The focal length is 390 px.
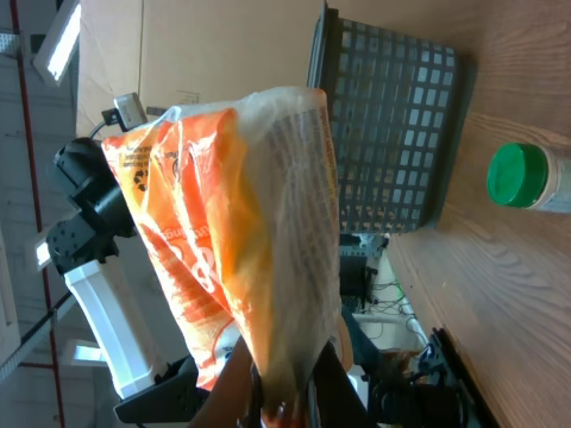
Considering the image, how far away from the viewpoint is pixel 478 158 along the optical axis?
61.4 cm

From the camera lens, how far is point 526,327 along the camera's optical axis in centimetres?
45.6

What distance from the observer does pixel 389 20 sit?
41.61 inches

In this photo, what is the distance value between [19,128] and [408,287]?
3721mm

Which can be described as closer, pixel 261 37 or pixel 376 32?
pixel 376 32

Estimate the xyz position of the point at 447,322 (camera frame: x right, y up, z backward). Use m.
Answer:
(0.279, -0.187, -0.653)

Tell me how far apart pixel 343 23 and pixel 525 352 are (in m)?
0.53

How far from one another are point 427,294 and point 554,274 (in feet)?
1.13

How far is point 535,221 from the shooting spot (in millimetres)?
460

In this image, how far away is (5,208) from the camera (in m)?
3.51

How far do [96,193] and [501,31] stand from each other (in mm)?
642

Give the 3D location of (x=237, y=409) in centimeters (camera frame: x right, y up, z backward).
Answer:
(-0.8, -3.1, -6.1)

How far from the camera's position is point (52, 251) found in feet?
1.61

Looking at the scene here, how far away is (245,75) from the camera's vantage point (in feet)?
3.07

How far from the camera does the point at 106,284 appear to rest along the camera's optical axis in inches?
19.60

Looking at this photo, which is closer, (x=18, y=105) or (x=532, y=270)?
(x=532, y=270)

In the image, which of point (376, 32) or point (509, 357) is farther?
point (376, 32)
